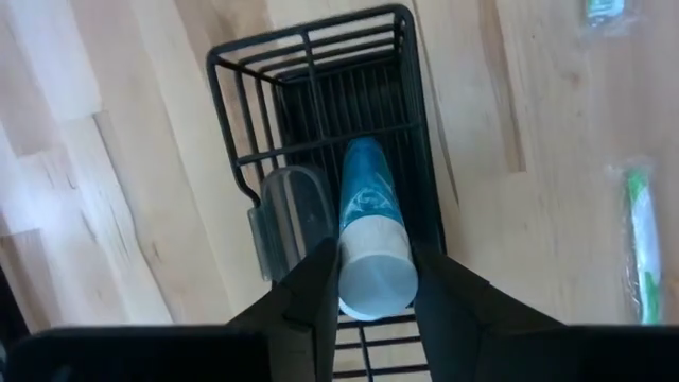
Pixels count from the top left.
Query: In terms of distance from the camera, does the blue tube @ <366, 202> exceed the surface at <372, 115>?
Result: no
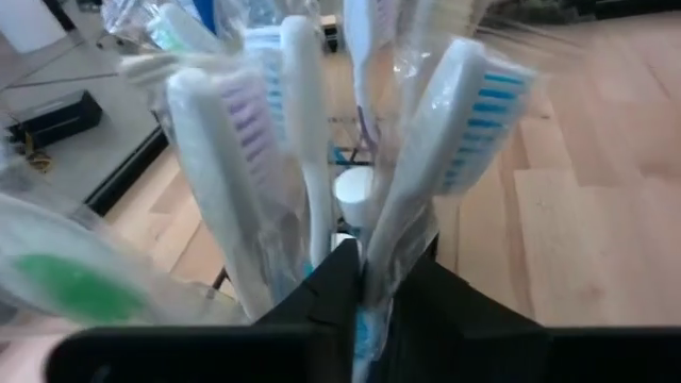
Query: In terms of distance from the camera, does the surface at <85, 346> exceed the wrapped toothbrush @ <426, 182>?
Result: no
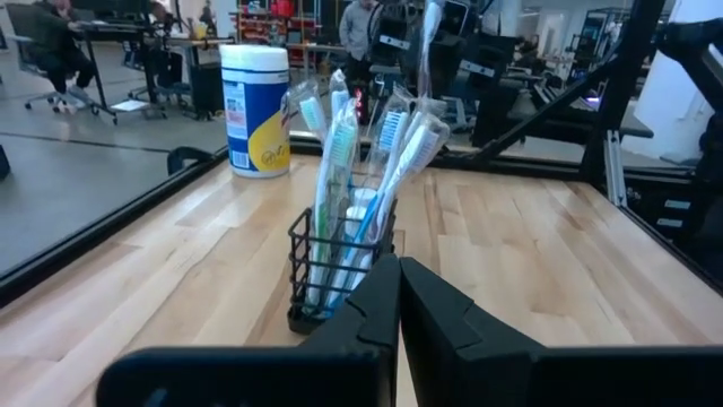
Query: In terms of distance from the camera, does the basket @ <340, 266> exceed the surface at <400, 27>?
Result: no
